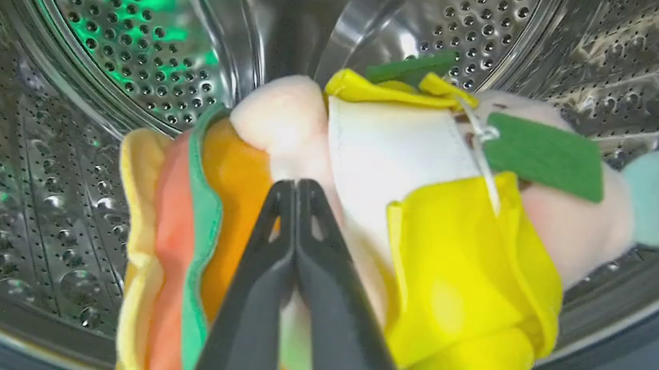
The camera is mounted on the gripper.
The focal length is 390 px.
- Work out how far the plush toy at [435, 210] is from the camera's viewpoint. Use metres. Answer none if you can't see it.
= 0.096
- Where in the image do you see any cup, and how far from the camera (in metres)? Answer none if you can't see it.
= none
